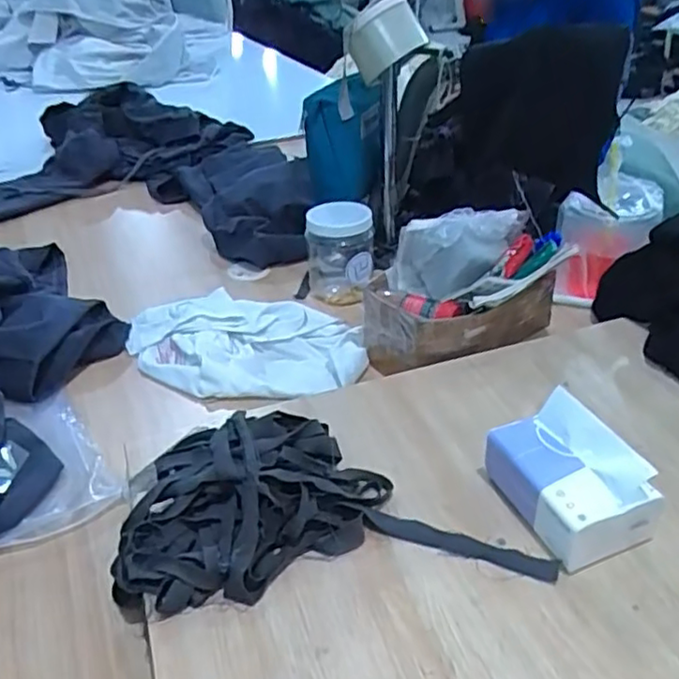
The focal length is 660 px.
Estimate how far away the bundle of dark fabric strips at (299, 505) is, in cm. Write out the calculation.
Endpoints: (115, 601), (556, 562)
Real span ≈ 36.5 cm
Span in pixels = √((556 - 115)² + (601 - 562)²) = 443 px
Distance = focal length × real span / span in pixels = 660 × 36.5 / 443 = 54.4 cm
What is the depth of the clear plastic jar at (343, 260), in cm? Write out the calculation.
Endpoints: (339, 201), (338, 306)
Real span ≈ 15.1 cm
Span in pixels = √((339 - 338)² + (306 - 201)²) = 105 px
Distance = focal length × real span / span in pixels = 660 × 15.1 / 105 = 94.9 cm
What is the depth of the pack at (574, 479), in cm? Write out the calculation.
Endpoints: (526, 418), (632, 547)
Real span ≈ 13.9 cm
Span in pixels = √((632 - 526)² + (547 - 418)²) = 167 px
Distance = focal length × real span / span in pixels = 660 × 13.9 / 167 = 54.9 cm
